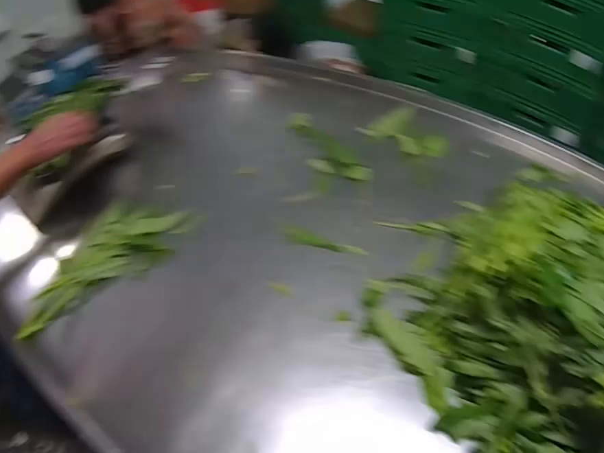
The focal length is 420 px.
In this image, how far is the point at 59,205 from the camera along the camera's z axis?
0.95 meters

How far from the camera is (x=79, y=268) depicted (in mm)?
789

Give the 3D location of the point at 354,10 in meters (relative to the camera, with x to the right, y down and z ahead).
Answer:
(0.328, -1.423, 2.472)

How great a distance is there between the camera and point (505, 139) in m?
0.96

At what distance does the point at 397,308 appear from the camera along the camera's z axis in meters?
0.66

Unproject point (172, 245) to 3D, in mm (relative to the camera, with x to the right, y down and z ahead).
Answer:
(-254, 32, 802)

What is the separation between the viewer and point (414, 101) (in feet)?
3.59

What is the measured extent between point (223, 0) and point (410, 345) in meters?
2.41

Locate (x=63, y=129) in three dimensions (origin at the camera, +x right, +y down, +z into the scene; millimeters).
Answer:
(-487, -219, 760)

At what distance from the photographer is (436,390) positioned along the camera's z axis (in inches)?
22.17

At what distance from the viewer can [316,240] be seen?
0.78 meters

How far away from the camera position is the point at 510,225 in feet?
1.68

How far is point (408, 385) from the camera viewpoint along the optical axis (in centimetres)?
59.0

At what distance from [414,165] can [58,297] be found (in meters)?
0.80

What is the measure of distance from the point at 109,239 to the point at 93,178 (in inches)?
9.36
